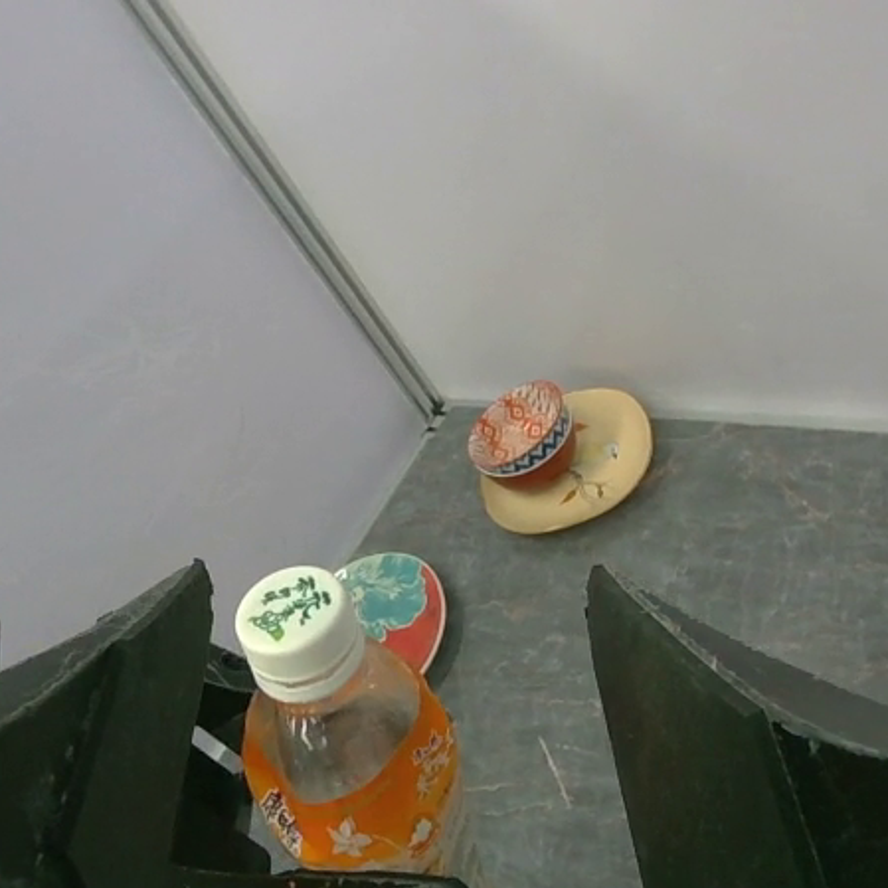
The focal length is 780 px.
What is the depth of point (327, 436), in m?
1.00
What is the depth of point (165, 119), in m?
0.81
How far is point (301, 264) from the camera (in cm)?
94.5
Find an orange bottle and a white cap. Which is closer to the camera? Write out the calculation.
Orange bottle: at (349, 742), depth ~ 20.9 cm
White cap: at (301, 633), depth ~ 18.9 cm
Comparison: 18.9 < 20.9
Closer: white cap
